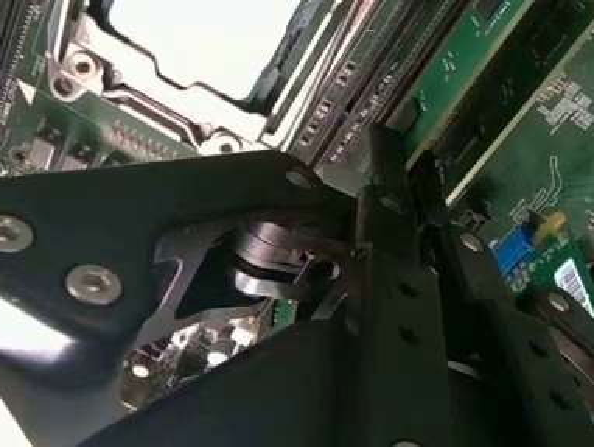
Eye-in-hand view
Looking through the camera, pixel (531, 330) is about 9.7 cm away.
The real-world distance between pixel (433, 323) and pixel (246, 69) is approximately 10.3 cm.
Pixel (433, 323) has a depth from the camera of 9.0 cm.
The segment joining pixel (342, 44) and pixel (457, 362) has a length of 9.6 cm.
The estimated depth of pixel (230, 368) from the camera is 7.8 cm.
